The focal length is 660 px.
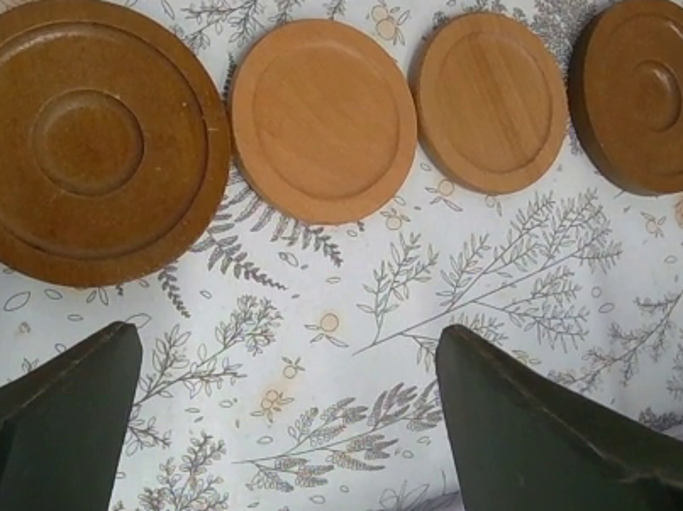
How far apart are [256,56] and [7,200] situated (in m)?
0.114

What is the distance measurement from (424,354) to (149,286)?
0.429ft

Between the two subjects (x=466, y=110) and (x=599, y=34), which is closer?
(x=466, y=110)

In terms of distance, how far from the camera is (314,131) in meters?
0.284

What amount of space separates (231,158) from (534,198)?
0.163 metres

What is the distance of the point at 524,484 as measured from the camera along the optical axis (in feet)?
0.314

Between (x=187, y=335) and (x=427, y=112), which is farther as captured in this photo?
(x=427, y=112)

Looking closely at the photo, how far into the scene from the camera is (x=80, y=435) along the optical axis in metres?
0.107

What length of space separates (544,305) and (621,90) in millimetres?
123

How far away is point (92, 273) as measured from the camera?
0.239m

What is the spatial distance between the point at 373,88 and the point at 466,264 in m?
0.095

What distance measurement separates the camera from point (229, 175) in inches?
10.78

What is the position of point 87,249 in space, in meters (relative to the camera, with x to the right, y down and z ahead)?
(-0.094, -0.002, 0.239)

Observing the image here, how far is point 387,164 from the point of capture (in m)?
0.298

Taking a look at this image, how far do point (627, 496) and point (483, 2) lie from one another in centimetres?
30.9

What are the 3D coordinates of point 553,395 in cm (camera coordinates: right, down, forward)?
(3.2, 2.1, 10.2)

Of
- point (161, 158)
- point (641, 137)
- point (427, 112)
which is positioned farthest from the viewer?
point (641, 137)

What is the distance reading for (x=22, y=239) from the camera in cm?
23.0

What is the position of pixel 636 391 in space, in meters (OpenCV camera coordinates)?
(0.160, 0.074, 0.368)

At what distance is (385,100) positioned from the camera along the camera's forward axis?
0.980 feet

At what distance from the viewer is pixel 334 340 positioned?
0.957ft

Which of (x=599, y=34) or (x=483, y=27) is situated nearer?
(x=483, y=27)

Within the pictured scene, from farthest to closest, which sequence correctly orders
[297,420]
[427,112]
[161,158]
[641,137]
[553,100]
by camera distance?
[641,137], [553,100], [427,112], [297,420], [161,158]
